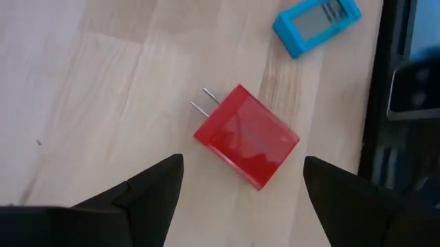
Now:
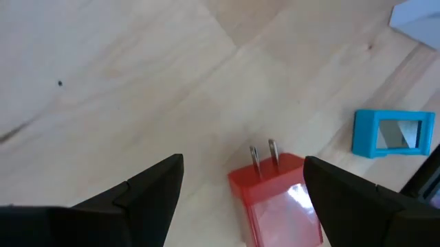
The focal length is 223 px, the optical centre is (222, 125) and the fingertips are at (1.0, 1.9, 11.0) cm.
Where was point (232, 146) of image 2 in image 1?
[185, 113]
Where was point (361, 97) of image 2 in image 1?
[269, 13]
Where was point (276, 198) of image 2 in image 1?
[230, 123]
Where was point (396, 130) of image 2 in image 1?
[319, 15]
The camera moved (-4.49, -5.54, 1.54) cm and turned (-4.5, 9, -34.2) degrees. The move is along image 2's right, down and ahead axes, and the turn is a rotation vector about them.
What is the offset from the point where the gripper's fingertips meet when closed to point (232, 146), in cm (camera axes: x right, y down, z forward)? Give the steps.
Same point in image 1: (185, 113)
Lens distortion: small
Without the rotation = (185, 113) rotated by (4.5, -9, 34.2) degrees = (168, 65)
Parallax in y = 65 − 146 = -81 px
Pixels from centre = 65 − 125 = -60 px
Depth = (focal length × move down − pixels from centre × move ahead) / parallax = (223 × (-5.54) − (-60) × 1.54) / (-81) = (-1235.42 − (-92.4)) / (-81) = -1143.02 / (-81) = 14.1 cm
Right of the camera = (x − centre x) × depth / focal length = (232 − 222) × 14.1 / 223 = 0.6 cm
Down from the camera = (y − centre y) × depth / focal length = (146 − 125) × 14.1 / 223 = 1.3 cm
Offset = (right, down, depth) − fingertips = (0.6, 1.3, 14.1) − (1.0, 1.9, 11.0) = (-0.4, -0.6, 3.1) cm
If I closed now, would that point be between the fingertips? no
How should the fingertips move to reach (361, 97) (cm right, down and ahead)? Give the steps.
Same point in image 1: (269, 13)
Lens distortion: small
Without the rotation = (269, 13) rotated by (4.5, -9, 34.2) degrees = (295, 33)
Parallax in x = 295 − 361 = -66 px
Pixels from centre = 295 − 222 = 73 px
Depth = (focal length × move right − pixels from centre × move ahead) / parallax = (223 × (-4.49) − 73 × 1.54) / (-66) = (-1001.27 − 112.42) / (-66) = -1113.69 / (-66) = 16.9 cm
Right of the camera = (x − centre x) × depth / focal length = (361 − 222) × 16.9 / 223 = 10.5 cm
Down from the camera = (y − centre y) × depth / focal length = (97 − 125) × 16.9 / 223 = -2.1 cm
Offset = (right, down, depth) − fingertips = (10.5, -2.1, 16.9) − (1.0, 1.9, 11.0) = (9.5, -4.0, 5.9) cm
If I closed now, would that point be between the fingertips? no
